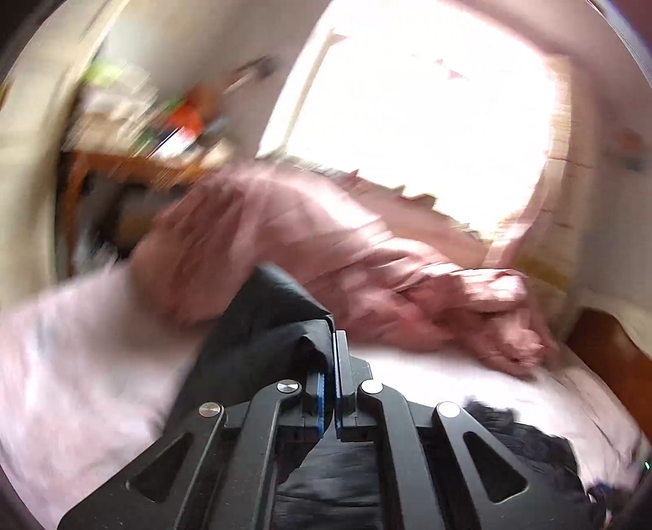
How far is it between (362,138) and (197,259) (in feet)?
4.117

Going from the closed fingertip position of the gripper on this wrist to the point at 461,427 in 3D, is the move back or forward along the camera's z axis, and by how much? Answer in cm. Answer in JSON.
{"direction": "back", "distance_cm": 8.0}

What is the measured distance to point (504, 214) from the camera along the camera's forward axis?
3.500 feet

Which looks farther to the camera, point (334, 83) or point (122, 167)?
point (334, 83)

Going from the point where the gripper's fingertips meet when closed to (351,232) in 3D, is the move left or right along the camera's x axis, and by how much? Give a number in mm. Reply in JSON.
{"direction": "right", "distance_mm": 53}

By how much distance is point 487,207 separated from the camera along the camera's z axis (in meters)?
1.209

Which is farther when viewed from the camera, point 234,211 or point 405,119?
point 405,119

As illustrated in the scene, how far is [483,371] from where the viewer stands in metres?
0.573

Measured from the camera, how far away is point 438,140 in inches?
46.67

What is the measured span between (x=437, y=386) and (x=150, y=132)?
4.058 feet

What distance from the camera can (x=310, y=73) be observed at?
113.6cm

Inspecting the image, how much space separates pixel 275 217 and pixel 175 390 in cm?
27.9

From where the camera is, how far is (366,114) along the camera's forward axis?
121.5 cm

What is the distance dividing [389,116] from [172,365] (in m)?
1.487

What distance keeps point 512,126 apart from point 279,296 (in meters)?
1.767

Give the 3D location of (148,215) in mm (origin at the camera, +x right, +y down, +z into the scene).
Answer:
(-832, -267, 958)

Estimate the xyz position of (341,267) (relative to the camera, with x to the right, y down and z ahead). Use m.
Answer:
(0.034, -0.008, 0.471)

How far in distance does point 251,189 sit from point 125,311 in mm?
280

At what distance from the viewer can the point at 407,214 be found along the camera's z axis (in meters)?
1.163

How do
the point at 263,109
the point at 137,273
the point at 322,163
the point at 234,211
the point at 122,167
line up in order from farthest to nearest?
1. the point at 322,163
2. the point at 263,109
3. the point at 122,167
4. the point at 137,273
5. the point at 234,211

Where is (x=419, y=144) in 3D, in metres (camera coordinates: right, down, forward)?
(0.545, -0.720, 1.214)

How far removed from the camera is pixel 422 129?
3.891ft

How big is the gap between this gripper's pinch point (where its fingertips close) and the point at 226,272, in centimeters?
24.3

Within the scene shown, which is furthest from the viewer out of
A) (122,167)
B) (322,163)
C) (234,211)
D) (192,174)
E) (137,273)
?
(322,163)

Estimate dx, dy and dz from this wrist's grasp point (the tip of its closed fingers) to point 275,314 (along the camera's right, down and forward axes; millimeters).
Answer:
(-28, -10, 16)

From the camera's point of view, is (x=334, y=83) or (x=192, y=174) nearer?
(x=192, y=174)

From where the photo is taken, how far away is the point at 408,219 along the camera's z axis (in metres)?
1.167
